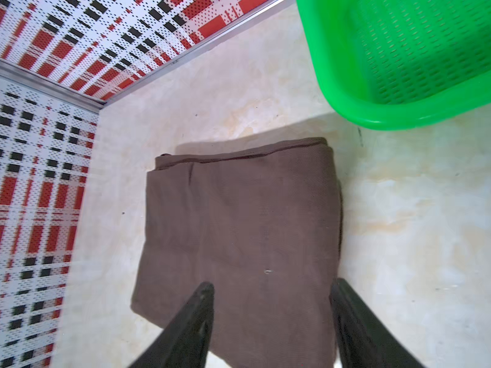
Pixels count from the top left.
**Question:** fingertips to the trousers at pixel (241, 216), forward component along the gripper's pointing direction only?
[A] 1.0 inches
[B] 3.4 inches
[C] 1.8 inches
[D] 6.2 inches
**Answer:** [D]

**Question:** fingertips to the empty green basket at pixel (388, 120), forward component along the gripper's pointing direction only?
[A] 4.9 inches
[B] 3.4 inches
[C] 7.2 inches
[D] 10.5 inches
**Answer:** [B]

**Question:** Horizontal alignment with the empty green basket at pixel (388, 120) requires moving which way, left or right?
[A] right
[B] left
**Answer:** [A]

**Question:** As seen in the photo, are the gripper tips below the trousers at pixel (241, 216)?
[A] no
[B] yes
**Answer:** [B]

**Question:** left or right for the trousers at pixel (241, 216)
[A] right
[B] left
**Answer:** [B]

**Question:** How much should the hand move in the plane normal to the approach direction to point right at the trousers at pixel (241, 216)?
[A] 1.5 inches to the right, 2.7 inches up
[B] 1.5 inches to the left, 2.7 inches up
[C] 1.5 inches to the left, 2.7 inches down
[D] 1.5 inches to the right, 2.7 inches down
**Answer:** [C]

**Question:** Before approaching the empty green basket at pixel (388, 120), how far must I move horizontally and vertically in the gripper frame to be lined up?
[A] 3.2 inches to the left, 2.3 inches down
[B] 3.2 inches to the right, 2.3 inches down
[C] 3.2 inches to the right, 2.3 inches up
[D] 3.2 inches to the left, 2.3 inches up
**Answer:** [C]

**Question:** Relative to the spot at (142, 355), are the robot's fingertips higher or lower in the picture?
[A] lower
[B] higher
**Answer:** [B]

